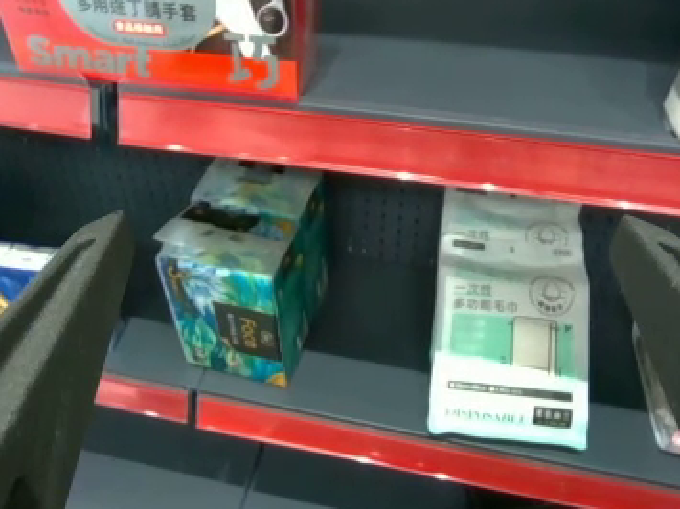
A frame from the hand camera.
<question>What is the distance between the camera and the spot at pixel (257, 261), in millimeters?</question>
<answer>615 mm</answer>
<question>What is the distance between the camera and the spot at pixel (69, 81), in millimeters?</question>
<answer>471 mm</answer>
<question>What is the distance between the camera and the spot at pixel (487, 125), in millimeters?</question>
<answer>430 mm</answer>
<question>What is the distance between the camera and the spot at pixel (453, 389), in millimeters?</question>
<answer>672 mm</answer>
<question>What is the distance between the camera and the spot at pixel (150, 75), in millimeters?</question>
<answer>462 mm</answer>
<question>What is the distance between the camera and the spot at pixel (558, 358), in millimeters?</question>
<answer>681 mm</answer>
